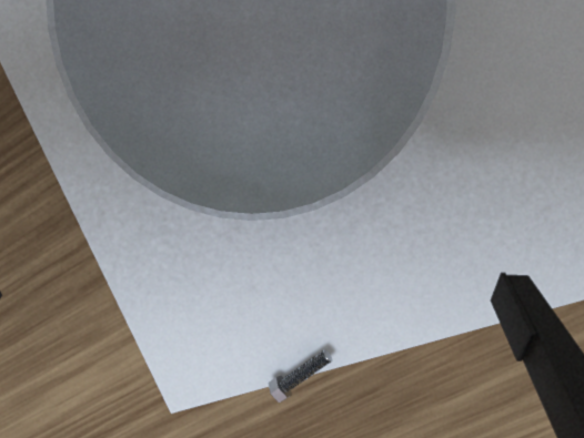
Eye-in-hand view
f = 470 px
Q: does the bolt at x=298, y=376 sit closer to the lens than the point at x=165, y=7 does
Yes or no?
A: No
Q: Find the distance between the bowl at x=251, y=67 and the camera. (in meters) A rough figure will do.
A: Roughly 0.22 meters.
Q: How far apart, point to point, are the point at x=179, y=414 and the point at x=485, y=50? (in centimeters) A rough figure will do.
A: approx 26 centimeters
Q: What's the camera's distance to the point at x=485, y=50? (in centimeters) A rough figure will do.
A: Maybe 21 centimeters.
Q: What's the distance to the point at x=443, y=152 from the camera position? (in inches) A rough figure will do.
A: Estimated at 9 inches.
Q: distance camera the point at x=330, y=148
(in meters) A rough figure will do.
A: It's about 0.21 meters away.
